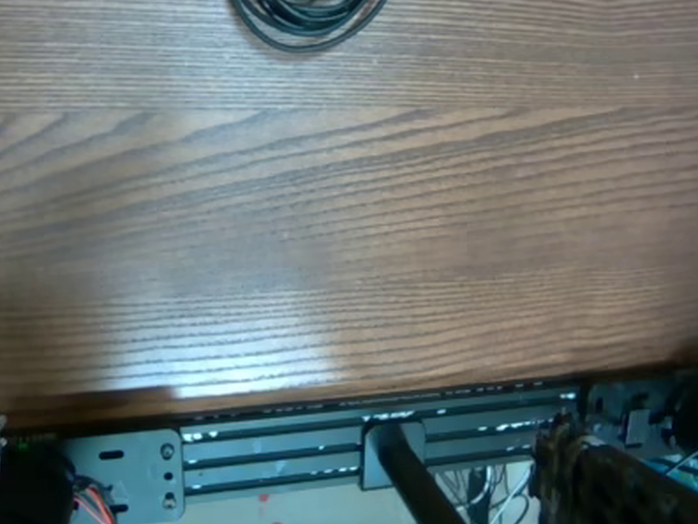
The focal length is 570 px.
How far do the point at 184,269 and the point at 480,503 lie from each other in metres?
0.305

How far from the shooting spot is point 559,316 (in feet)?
1.532

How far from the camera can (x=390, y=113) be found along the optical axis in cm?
38.5

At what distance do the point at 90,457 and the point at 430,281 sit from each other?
0.261 metres

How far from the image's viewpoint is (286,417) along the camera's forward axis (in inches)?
15.72

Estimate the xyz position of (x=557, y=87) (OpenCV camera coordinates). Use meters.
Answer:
(0.144, -0.122, 0.418)

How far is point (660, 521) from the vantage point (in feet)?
0.247

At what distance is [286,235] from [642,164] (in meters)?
0.274

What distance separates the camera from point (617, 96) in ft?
1.424

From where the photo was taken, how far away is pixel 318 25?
34.8cm

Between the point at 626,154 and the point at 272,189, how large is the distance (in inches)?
10.47

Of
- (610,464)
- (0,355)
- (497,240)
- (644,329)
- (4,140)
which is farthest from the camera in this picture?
(644,329)

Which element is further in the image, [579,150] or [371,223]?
[579,150]

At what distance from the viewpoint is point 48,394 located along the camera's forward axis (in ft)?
1.180

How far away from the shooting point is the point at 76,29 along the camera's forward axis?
1.027 ft

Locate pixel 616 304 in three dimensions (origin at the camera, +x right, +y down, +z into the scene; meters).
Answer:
(0.206, 0.033, 0.480)

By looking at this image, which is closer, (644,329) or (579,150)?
(579,150)

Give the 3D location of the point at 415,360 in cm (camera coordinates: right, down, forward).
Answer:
(4.7, 7.3, 43.8)

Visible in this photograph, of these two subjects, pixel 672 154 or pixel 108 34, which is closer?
pixel 108 34

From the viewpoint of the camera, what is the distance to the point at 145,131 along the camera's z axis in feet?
1.113

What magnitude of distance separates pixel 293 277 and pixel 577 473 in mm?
309

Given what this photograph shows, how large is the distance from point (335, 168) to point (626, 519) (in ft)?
1.049

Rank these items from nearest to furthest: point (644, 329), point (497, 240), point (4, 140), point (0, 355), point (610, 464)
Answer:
point (610, 464) → point (4, 140) → point (0, 355) → point (497, 240) → point (644, 329)
